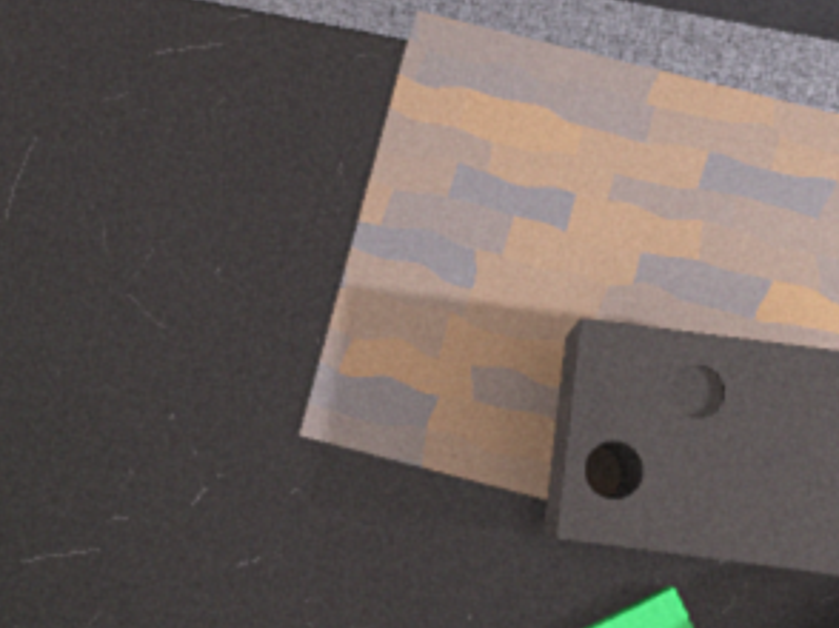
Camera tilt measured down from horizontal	82 deg
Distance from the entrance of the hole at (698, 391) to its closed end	4 mm
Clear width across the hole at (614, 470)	23 mm
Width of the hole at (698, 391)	21 mm
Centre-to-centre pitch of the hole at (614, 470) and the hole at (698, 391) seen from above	45 mm
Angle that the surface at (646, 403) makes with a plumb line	90 deg
